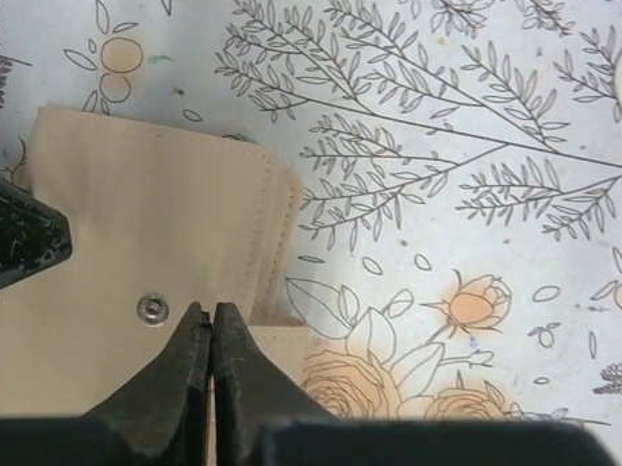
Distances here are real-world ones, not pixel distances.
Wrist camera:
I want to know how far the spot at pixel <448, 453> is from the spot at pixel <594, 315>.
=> 18.0 centimetres or so.
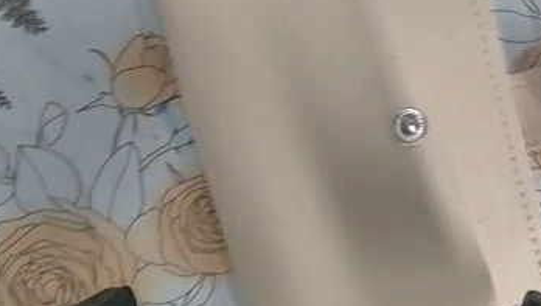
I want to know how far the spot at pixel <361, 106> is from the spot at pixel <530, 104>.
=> 5.1 centimetres or so.
